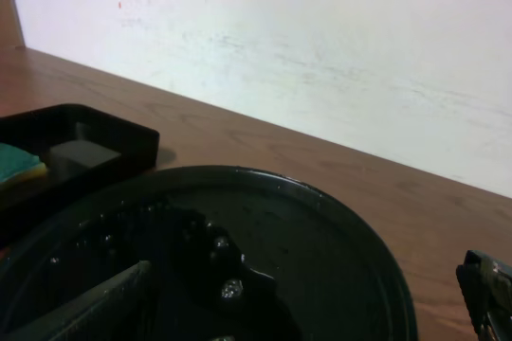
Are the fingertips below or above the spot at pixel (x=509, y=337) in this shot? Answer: Above
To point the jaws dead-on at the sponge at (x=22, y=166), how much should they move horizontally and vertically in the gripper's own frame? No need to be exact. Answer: 32 centimeters left / 7 centimeters down
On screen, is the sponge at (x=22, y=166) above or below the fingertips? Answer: Above
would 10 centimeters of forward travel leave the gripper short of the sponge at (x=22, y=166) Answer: Yes
